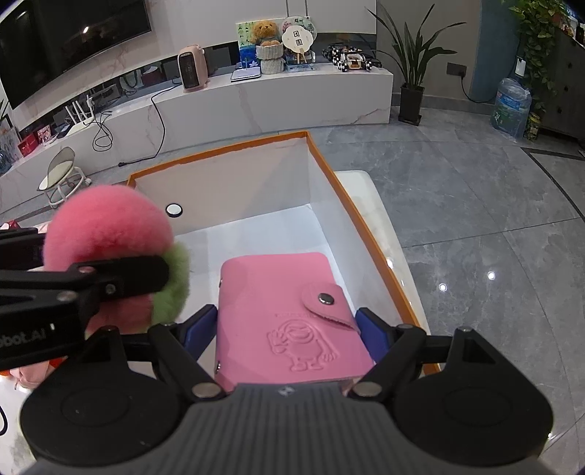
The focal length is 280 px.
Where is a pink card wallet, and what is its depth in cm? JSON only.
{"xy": [287, 325], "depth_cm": 12.6}
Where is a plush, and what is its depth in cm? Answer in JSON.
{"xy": [265, 32], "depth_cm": 105.3}
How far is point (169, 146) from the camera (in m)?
1.328
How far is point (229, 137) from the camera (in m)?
1.343
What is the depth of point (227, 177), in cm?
31.0
